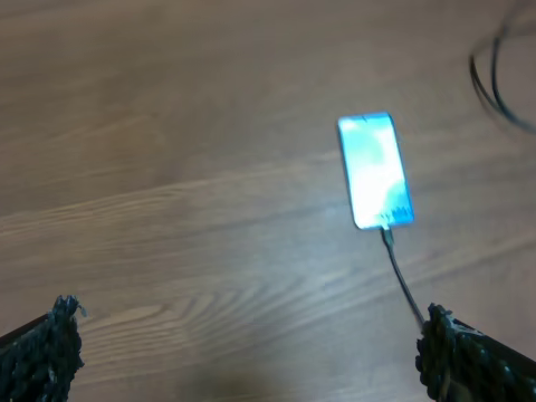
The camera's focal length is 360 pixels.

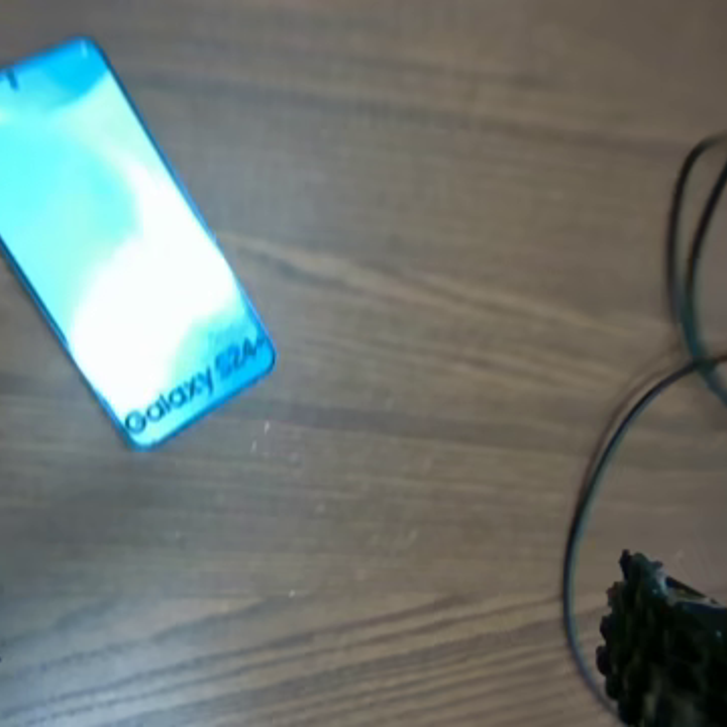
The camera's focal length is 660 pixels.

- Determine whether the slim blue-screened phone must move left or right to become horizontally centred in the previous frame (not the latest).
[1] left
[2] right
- 1
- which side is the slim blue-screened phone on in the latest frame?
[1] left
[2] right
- 1
